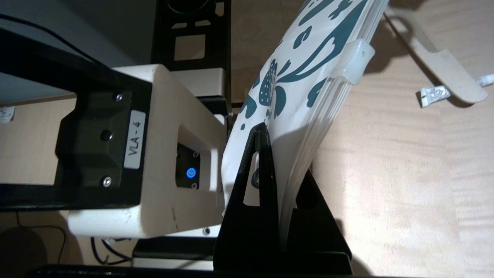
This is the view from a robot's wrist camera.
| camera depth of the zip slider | 0.068 m |
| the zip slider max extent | 0.012 m |
